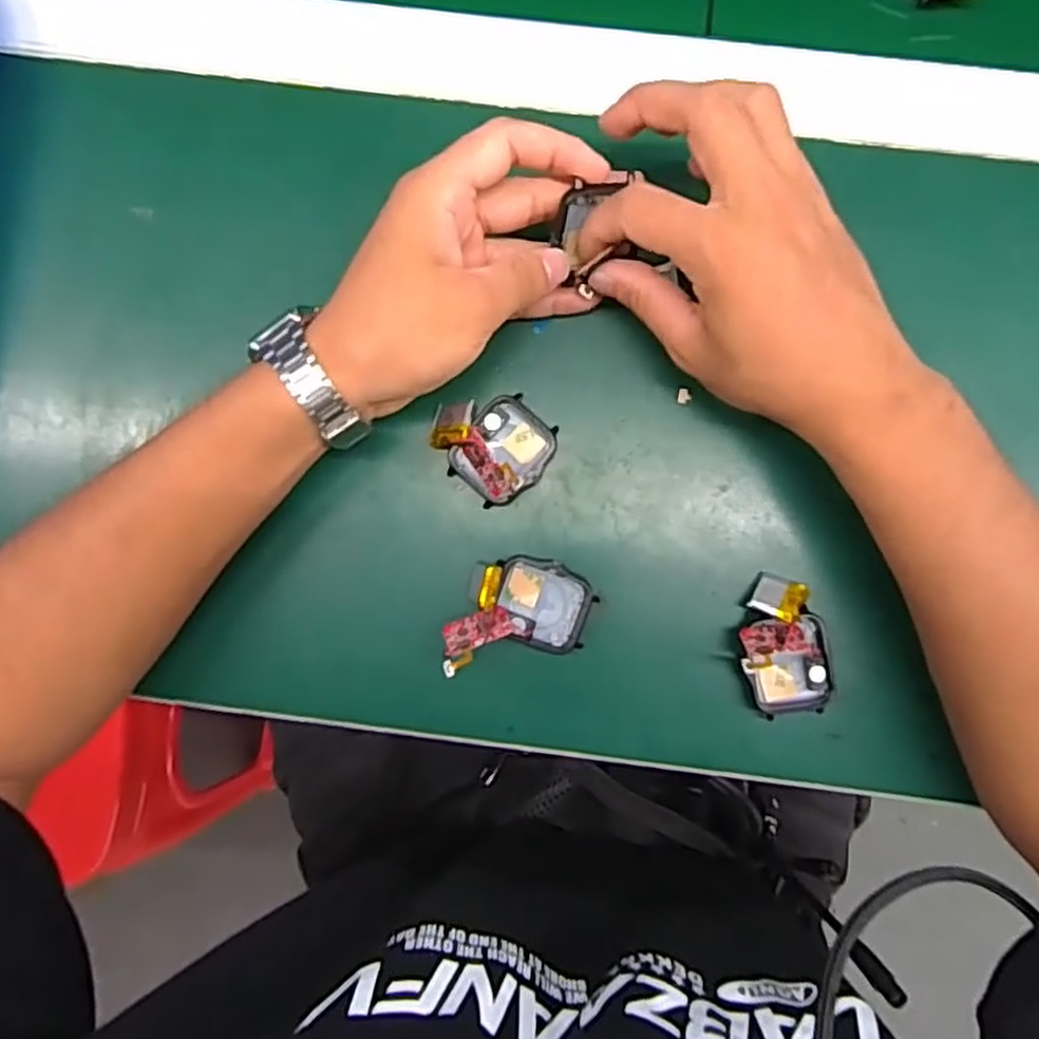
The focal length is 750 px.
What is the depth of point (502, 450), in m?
0.333
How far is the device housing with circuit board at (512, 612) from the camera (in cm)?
34.2
